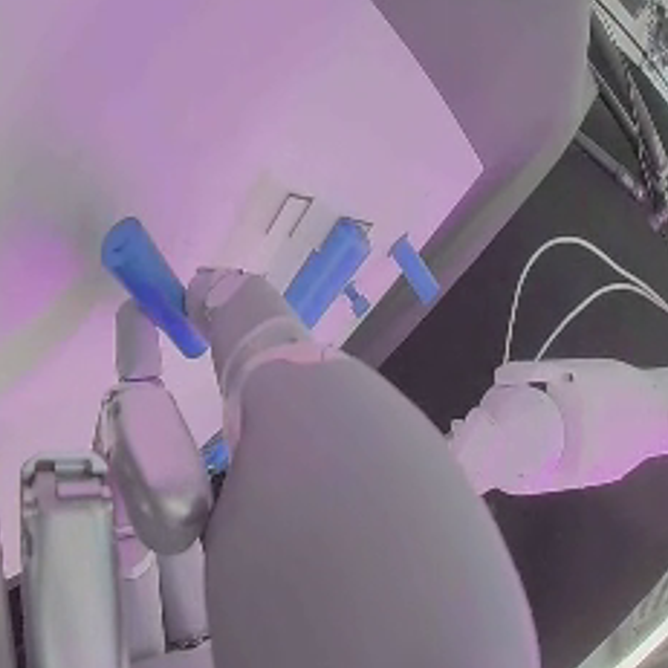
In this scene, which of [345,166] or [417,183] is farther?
[417,183]

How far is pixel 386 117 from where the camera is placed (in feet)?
0.60

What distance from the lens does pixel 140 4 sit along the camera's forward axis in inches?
2.91

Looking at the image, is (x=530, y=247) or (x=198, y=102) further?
(x=530, y=247)

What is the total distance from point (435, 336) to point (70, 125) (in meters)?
0.83

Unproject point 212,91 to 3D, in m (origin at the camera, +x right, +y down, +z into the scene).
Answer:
(-0.033, -0.059, 0.107)

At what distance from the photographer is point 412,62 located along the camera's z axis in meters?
0.17

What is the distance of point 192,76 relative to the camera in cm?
9.8

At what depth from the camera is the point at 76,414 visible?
0.514ft

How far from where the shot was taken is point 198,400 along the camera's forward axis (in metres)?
0.25

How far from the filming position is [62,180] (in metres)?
0.09

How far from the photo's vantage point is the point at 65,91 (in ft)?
0.24

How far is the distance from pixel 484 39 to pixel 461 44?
25 millimetres

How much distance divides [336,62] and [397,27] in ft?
0.11

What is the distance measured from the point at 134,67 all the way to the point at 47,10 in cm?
2.6

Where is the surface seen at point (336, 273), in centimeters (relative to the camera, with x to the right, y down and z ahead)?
(0.2, -2.3, 19.1)

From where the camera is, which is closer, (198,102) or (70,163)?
(70,163)
